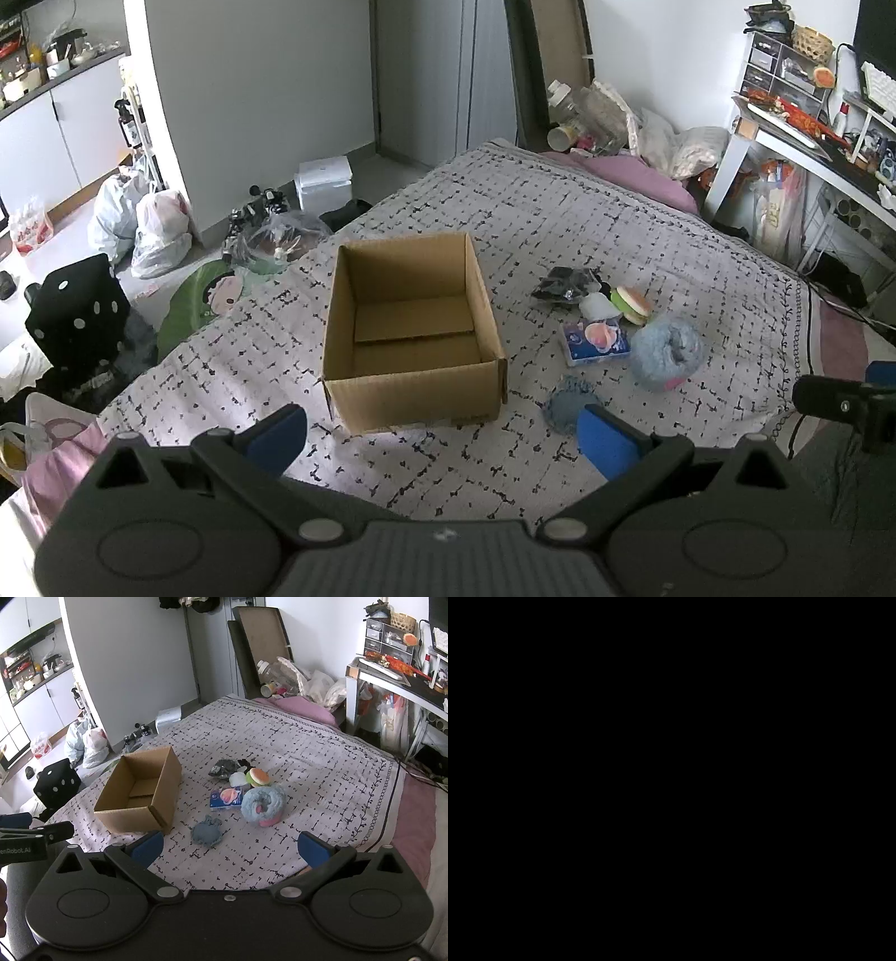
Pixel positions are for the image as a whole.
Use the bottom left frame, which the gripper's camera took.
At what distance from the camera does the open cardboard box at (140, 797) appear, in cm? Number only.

50.7

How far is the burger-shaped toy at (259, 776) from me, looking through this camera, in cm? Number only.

45.8

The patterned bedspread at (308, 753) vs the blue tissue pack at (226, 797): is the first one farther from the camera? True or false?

true

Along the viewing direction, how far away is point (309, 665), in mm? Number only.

967

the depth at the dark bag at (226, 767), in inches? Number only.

19.1

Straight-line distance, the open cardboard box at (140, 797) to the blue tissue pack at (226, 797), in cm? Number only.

23.6

